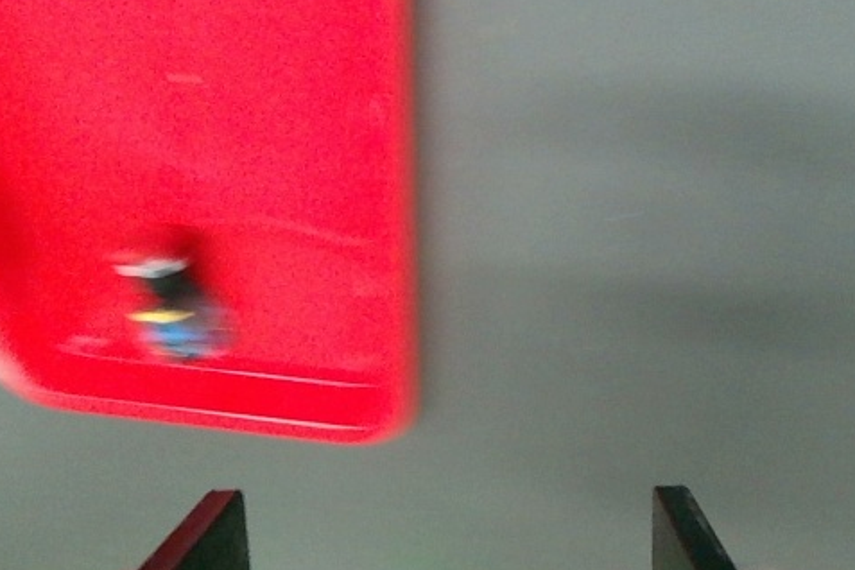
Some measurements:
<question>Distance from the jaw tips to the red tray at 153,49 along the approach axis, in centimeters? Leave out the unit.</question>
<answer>21.1</answer>
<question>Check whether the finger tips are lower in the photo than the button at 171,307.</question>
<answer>yes</answer>
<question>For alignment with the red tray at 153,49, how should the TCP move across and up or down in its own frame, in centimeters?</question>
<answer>left 17.0, up 16.1</answer>
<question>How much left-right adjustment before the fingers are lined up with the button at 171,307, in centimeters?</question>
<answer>left 17.9</answer>
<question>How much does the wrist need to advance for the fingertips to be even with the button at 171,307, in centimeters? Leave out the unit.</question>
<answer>23.9</answer>
